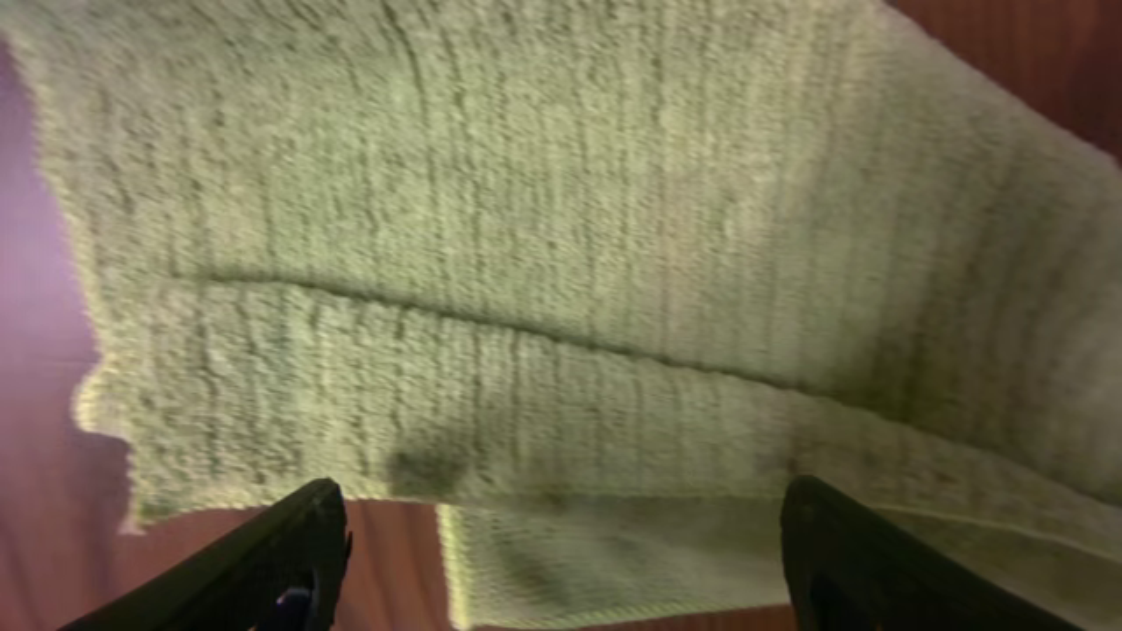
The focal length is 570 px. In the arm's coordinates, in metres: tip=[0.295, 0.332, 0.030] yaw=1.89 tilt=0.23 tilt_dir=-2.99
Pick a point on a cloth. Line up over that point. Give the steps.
Cloth: pixel (558, 265)
Going straight down, the gripper lands at: (550, 460)
Gap right in the image: about 0.002 m
Gap up in the image: about 0.038 m
Image right, in the arm's axes = (cos(yaw), sin(yaw)) = (cos(1.89), sin(1.89)) = (-0.314, 0.949)
Image up, in the arm's axes = (-sin(yaw), cos(yaw)) = (-0.949, -0.314)
Move = gap right * image right + gap up * image up = 0.002 * (-0.314, 0.949) + 0.038 * (-0.949, -0.314) = (-0.037, -0.010) m
Goal = tip + move = (0.295, 0.332) + (-0.037, -0.010) = (0.258, 0.322) m
Distance to move = sqrt((-0.037)^2 + (-0.010)^2) = 0.038 m
Lined up to begin with (within 0.02 m)? 0.038 >= 0.02, so no
